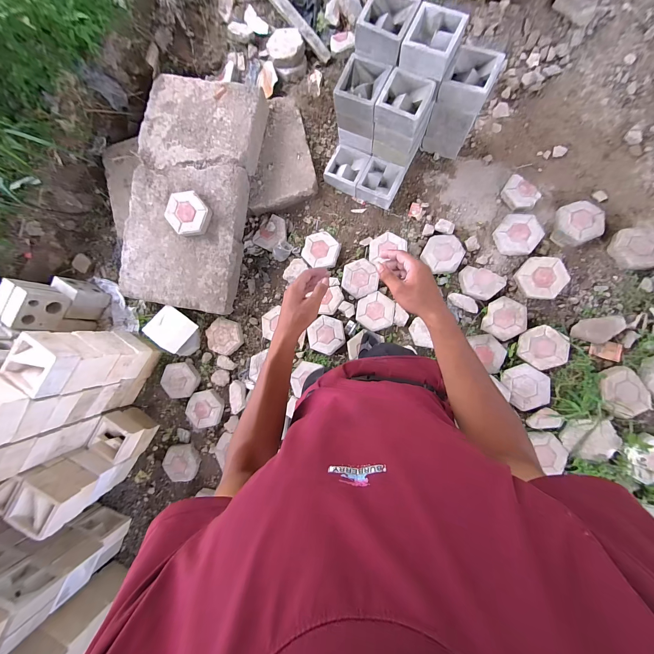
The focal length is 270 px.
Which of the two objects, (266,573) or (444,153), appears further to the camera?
(444,153)

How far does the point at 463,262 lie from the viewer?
4.763ft

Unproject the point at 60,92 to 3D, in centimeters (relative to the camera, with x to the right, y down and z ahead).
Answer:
(-141.3, -124.2, 145.7)

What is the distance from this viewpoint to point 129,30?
151.3 centimetres

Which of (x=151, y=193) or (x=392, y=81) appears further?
(x=151, y=193)

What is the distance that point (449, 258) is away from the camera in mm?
1453

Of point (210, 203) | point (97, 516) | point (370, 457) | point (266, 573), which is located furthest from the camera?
point (97, 516)

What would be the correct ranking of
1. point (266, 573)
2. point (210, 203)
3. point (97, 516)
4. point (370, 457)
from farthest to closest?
1. point (97, 516)
2. point (210, 203)
3. point (370, 457)
4. point (266, 573)

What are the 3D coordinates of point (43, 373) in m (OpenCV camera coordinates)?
(-1.119, 0.181, 1.083)

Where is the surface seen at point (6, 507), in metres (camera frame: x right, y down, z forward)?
(-1.367, 0.771, 1.174)

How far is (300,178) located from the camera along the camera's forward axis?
154.7cm

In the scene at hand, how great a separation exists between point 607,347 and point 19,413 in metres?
2.494

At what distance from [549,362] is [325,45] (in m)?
2.154

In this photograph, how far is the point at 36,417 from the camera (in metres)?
1.128

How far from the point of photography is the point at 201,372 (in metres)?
1.614

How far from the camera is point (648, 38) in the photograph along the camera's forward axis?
1369 millimetres

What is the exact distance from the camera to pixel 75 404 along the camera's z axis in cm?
127.0

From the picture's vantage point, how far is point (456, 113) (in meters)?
1.283

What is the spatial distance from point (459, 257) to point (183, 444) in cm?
187.6

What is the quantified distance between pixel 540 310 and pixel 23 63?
110.17 inches

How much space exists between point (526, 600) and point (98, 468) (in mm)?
1875

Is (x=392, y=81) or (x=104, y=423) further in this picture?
(x=104, y=423)

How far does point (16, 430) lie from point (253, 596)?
1.502m
